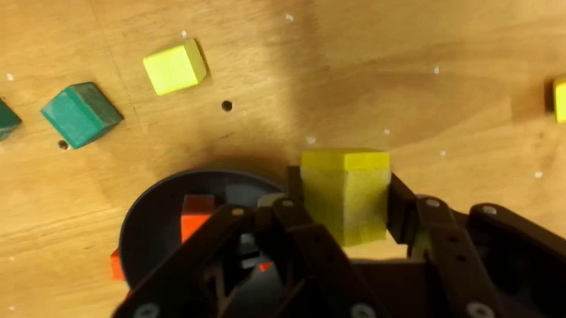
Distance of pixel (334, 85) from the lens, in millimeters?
259

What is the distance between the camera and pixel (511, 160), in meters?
0.267

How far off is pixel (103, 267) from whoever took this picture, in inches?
13.5

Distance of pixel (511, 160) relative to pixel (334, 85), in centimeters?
16.0

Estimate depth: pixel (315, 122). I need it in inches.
10.6

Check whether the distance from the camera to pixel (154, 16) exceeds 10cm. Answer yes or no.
Yes.

